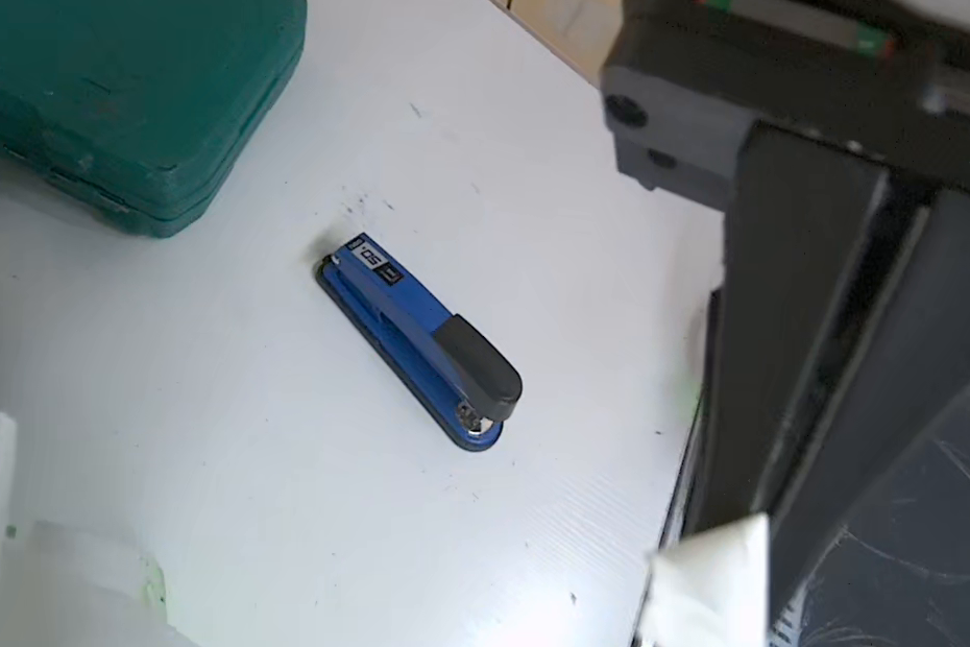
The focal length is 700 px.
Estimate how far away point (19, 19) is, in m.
0.377
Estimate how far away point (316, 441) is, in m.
0.415
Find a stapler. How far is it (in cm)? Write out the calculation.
Location: (464, 381)
Edges: (346, 242), (501, 425)
Size in the image = √((501 - 346)² + (425 - 242)²) = 240 px
Real size ≈ 14.6 cm
Depth = focal length · real size / size in the image = 700 · 14.6 / 240 = 42.6 cm
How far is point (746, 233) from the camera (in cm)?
11.8
